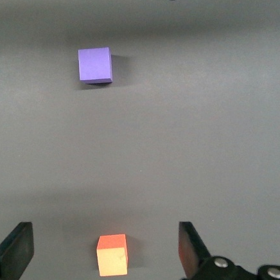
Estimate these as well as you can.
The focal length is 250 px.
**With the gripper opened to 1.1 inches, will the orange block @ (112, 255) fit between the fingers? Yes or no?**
no

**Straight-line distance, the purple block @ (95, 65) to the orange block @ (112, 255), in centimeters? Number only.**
39.6

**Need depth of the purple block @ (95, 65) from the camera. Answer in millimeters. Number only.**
488

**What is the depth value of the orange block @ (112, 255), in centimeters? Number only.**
52.9

